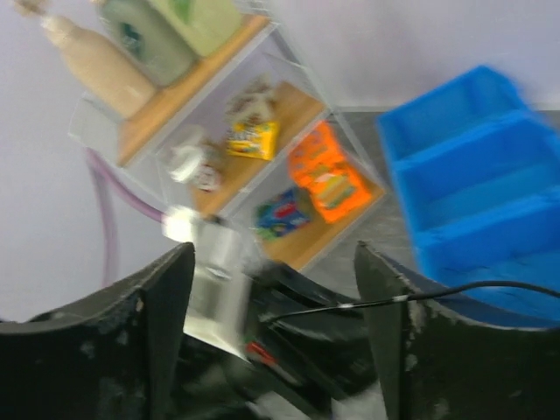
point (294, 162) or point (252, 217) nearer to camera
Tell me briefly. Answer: Between point (294, 162) and point (252, 217), the one closer to the camera is point (294, 162).
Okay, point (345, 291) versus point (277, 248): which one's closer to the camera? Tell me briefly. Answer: Checking point (345, 291) against point (277, 248), the one with less depth is point (345, 291).
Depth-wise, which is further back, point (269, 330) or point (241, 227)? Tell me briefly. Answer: Between point (269, 330) and point (241, 227), the one lying at greater depth is point (241, 227).
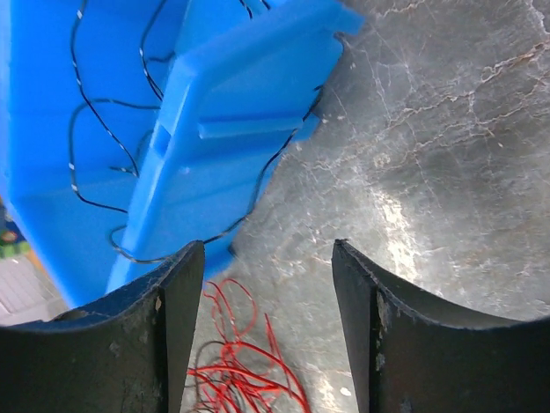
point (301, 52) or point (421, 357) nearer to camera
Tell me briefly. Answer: Between point (301, 52) and point (421, 357), the one closer to the camera is point (421, 357).
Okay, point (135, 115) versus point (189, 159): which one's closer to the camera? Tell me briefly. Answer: Checking point (135, 115) against point (189, 159), the one with less depth is point (189, 159).
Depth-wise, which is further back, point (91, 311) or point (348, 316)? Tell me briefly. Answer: Between point (91, 311) and point (348, 316), the one lying at greater depth is point (348, 316).
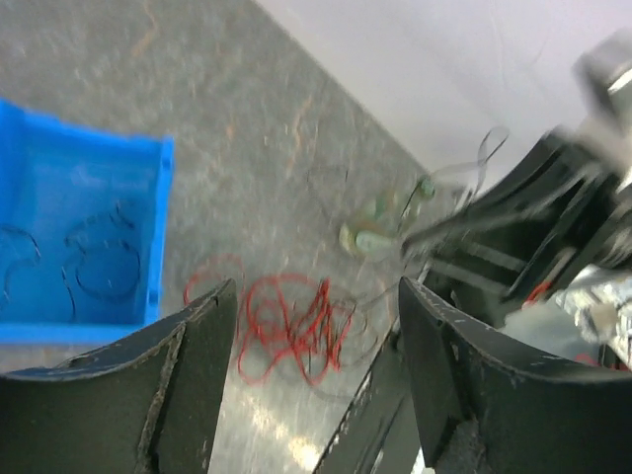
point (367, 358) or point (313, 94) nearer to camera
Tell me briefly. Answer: Between point (367, 358) and point (313, 94), the one closer to the camera is point (367, 358).
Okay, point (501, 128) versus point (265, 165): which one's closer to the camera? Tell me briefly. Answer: Checking point (501, 128) against point (265, 165), the one with less depth is point (265, 165).
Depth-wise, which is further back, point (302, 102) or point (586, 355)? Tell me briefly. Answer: Between point (302, 102) and point (586, 355), the one lying at greater depth is point (586, 355).
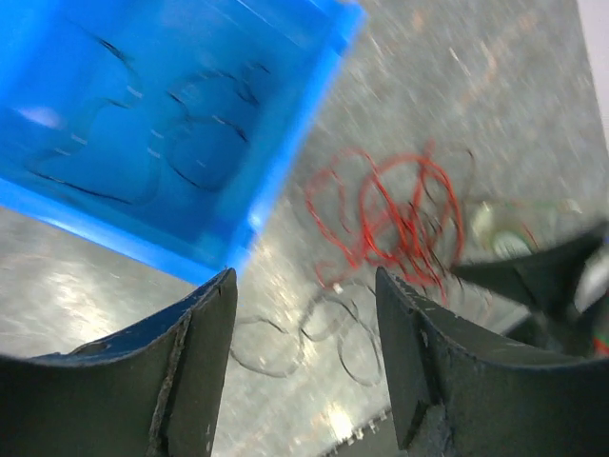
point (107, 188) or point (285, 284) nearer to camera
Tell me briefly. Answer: Between point (107, 188) and point (285, 284), the one closer to the camera is point (107, 188).
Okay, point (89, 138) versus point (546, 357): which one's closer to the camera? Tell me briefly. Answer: Checking point (89, 138) against point (546, 357), the one with less depth is point (546, 357).
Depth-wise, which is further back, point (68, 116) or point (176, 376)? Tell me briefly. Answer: Between point (68, 116) and point (176, 376), the one lying at greater depth is point (68, 116).
